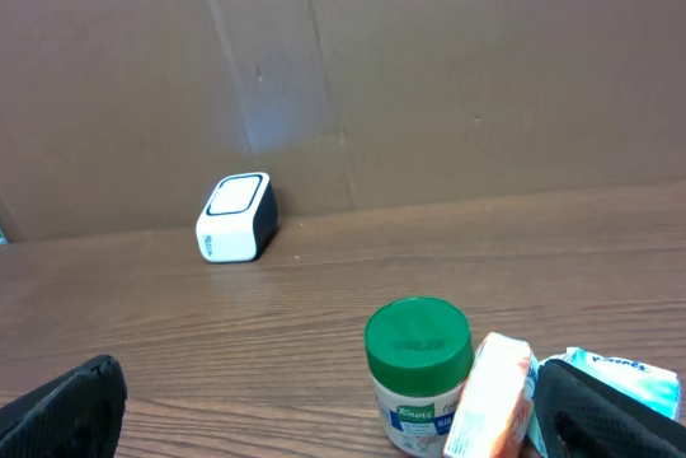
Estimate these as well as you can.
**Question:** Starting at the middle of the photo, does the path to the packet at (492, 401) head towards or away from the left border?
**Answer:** away from

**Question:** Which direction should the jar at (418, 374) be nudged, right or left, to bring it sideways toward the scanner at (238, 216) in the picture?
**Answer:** left

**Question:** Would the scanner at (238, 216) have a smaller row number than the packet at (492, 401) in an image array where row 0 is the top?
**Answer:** yes

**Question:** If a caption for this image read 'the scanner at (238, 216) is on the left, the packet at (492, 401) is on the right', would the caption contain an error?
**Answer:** no

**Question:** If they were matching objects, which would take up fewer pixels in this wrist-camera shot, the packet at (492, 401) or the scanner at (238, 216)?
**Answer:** the scanner

